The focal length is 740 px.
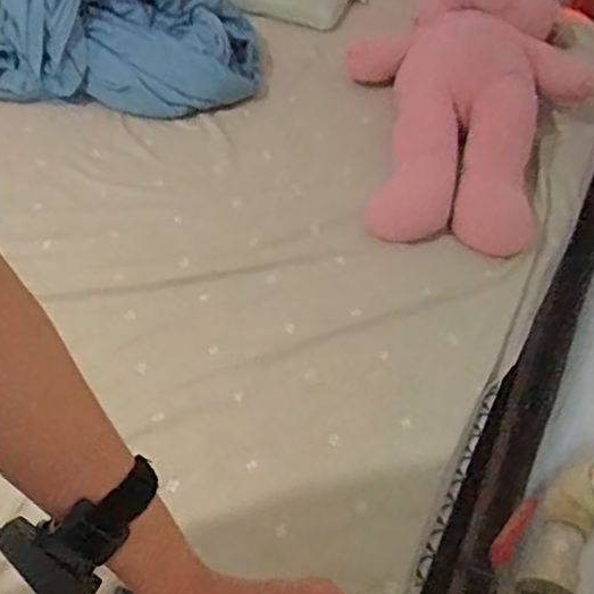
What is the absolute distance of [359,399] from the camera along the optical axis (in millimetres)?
1052

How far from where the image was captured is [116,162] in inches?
54.20

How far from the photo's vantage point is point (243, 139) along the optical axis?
144.2 centimetres

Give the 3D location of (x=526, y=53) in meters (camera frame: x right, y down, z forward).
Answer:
(0.403, -0.427, 1.399)

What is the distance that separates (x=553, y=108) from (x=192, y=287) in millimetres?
764

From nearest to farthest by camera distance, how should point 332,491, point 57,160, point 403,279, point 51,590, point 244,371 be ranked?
point 51,590, point 332,491, point 244,371, point 403,279, point 57,160

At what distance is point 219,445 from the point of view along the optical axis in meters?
0.992

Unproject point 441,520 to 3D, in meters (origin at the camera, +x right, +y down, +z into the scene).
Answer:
(0.184, 0.287, 0.947)

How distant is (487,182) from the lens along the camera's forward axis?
1.369 m

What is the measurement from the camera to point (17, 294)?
0.408m

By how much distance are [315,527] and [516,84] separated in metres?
0.886

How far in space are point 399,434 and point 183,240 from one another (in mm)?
514

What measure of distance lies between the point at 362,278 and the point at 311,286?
0.083m

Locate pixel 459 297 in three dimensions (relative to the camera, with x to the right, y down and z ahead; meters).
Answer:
(0.254, 0.002, 1.201)

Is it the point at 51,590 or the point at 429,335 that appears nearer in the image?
the point at 51,590

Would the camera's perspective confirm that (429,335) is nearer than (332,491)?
No

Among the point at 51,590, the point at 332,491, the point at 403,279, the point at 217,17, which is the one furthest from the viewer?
the point at 217,17

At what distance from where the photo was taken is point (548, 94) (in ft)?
4.666

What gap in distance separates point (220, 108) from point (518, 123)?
1.786 ft

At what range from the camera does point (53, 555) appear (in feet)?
1.421

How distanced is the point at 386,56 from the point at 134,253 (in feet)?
2.097

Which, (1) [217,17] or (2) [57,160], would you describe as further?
(1) [217,17]

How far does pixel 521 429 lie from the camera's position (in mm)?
1045
